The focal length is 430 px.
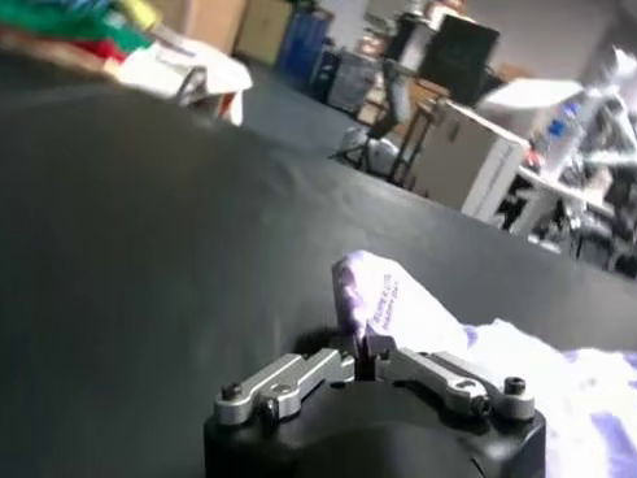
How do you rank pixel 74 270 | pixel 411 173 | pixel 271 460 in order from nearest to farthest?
1. pixel 271 460
2. pixel 74 270
3. pixel 411 173

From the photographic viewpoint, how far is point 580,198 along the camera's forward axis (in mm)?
1368

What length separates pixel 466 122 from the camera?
1.529 meters

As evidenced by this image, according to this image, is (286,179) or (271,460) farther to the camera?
(286,179)

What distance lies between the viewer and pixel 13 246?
0.242 m

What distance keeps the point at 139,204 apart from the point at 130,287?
0.102 meters

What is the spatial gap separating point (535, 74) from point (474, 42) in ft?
18.311

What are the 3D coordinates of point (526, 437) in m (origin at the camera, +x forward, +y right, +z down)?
(0.148, 0.075, 0.071)

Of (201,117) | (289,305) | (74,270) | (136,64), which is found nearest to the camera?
(74,270)

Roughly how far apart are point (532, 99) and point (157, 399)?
8.848 ft

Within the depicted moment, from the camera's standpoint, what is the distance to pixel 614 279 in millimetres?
628

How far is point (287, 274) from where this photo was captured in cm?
31.7

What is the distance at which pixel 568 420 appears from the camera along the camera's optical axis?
23.5 cm

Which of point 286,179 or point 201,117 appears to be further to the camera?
point 201,117

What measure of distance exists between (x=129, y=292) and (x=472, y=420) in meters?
0.188

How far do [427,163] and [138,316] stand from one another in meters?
1.729

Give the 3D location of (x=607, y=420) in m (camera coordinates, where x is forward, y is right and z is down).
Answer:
(0.235, 0.168, 0.105)

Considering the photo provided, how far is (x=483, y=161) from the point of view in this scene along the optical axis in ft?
4.307

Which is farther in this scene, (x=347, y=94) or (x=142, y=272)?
(x=347, y=94)

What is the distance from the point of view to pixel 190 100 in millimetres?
805

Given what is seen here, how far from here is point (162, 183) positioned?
368 mm

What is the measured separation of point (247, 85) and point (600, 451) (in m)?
1.060

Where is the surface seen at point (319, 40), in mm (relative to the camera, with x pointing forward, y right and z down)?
(7170, 32, -3323)
